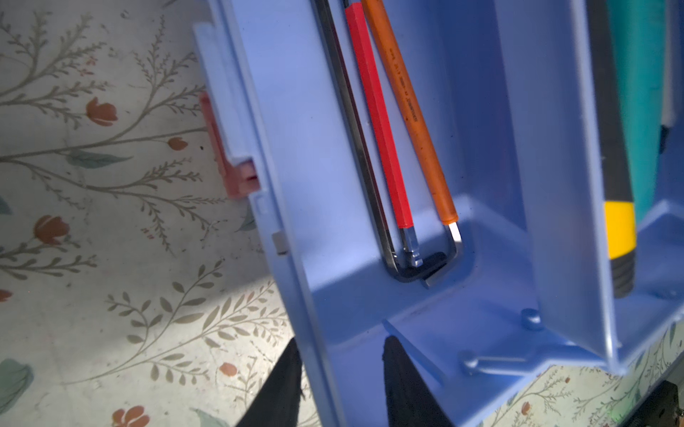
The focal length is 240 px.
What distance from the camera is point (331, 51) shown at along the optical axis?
0.133 m

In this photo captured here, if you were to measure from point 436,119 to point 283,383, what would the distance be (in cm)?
15.2

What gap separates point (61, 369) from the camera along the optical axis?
0.360 feet

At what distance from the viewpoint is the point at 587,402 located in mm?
256

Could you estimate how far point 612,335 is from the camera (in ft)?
0.302

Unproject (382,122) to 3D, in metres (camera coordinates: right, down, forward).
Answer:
(0.023, -0.048, 0.137)

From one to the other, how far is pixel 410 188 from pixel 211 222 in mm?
116

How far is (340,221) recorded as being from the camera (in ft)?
0.461

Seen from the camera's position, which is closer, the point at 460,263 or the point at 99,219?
the point at 99,219

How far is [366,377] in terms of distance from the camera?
122 mm

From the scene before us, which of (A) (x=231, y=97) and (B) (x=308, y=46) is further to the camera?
(B) (x=308, y=46)

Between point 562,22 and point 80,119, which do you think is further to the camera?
point 80,119

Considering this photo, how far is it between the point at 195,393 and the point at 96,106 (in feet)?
0.463

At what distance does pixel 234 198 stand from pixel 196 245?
0.030 m

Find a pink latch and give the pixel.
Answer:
(229, 165)

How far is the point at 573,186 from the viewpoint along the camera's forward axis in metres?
0.084

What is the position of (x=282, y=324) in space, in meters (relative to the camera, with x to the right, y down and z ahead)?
(-0.036, 0.062, 0.143)

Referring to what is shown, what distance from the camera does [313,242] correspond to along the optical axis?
0.137 meters
